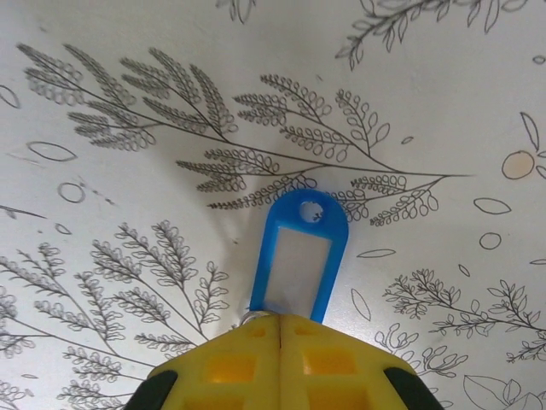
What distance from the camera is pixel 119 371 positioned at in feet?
0.36

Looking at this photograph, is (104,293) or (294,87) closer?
(294,87)

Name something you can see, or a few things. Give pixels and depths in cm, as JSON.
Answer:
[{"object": "table", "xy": [129, 69], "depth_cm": 7.6}, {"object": "blue key", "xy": [299, 257], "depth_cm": 9.5}]

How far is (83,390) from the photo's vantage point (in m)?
0.11

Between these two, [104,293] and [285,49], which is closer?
[285,49]

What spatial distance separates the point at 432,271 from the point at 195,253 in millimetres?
70

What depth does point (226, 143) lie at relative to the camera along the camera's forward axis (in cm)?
8.3

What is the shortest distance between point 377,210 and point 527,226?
0.04 m

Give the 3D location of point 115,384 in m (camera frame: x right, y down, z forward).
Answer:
(-0.055, 0.062, 0.113)

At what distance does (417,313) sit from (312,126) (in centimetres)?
6.9

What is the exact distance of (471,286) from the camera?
0.10 m

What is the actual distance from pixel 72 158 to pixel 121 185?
0.01 metres

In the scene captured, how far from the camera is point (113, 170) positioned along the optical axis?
85 mm

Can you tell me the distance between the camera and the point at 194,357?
0.07 metres

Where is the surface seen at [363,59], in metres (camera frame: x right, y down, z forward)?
(0.020, -0.033, 0.076)

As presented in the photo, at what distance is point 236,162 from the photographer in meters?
0.09

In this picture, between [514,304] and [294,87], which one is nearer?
[294,87]

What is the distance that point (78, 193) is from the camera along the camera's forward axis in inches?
3.41
